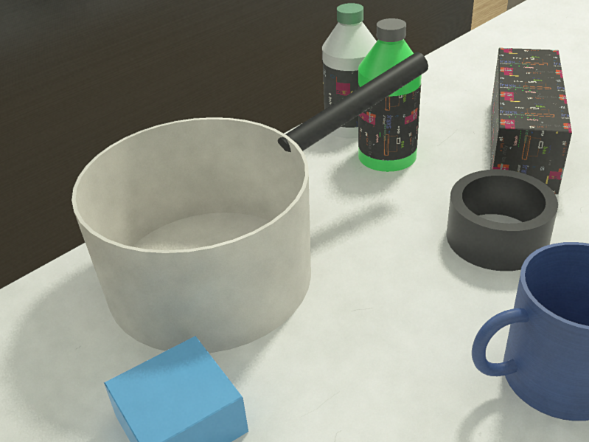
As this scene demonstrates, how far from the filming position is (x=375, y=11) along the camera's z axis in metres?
1.37

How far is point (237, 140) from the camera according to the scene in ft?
2.17

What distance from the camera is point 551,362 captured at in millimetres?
474

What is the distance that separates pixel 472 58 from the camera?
98.3 centimetres

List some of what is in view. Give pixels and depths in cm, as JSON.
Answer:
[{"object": "bottle", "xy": [394, 114], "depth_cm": 72.3}, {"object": "box", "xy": [178, 398], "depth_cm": 48.4}, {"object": "pot", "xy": [207, 206], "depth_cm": 71.5}]

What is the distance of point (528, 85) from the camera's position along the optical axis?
2.457 ft

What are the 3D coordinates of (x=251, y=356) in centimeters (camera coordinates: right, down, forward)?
(-3.6, 11.3, 56.7)

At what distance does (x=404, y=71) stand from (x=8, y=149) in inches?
22.51

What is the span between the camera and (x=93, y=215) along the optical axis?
0.61m

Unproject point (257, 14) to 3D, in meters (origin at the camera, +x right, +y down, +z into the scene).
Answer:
(-0.063, -0.350, 1.151)

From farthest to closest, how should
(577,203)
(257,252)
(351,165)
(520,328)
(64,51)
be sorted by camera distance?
(64,51) > (351,165) > (577,203) > (257,252) > (520,328)

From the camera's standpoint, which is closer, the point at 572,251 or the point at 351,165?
the point at 572,251

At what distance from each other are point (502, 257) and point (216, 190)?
0.29 m

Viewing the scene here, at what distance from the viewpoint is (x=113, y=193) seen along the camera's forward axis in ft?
2.10

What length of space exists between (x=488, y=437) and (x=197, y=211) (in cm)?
37.0

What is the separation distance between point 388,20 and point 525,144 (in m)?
0.19

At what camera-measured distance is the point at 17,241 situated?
3.290ft

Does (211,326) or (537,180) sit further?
(537,180)
